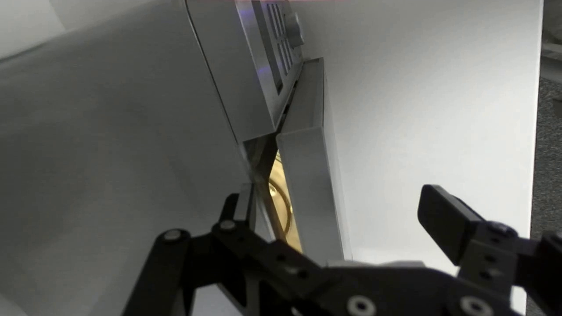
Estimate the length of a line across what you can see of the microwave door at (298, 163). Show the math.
Actual size ≈ 2.6 cm
Edge pixels: (282, 165), (328, 160)
Size in the image = √((328 - 282)² + (165 - 160)²) = 46 px
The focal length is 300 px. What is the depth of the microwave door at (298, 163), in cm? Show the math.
Depth = focal length · actual size / size in the image = 300 · 2.6 / 46 = 17.0 cm
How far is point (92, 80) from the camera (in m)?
0.16
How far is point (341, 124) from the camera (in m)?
0.42
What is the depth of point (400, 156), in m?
0.43
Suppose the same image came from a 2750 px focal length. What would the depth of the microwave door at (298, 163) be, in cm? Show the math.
Depth = focal length · actual size / size in the image = 2750 · 2.6 / 46 = 155.4 cm
